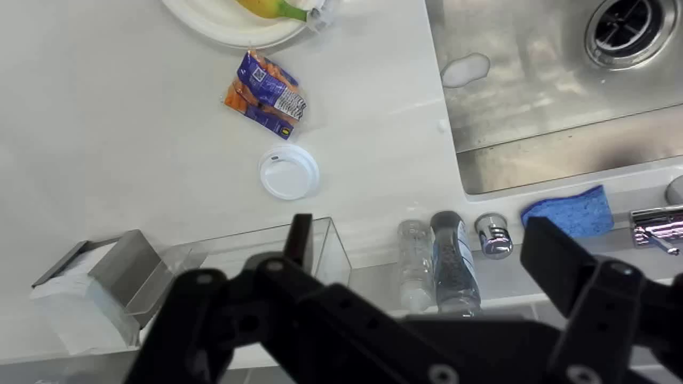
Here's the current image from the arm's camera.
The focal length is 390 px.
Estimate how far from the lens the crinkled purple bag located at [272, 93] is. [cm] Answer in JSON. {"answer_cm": 47.4}
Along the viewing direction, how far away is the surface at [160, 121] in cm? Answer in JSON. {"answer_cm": 56.3}
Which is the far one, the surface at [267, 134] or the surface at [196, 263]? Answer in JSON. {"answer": "surface at [196, 263]"}
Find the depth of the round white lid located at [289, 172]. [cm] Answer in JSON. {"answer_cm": 56.3}
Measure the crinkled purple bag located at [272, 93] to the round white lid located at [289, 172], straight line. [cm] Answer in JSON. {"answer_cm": 12.7}
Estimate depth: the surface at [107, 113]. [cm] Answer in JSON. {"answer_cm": 56.9}
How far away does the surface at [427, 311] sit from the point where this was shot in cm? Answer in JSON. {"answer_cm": 51.3}
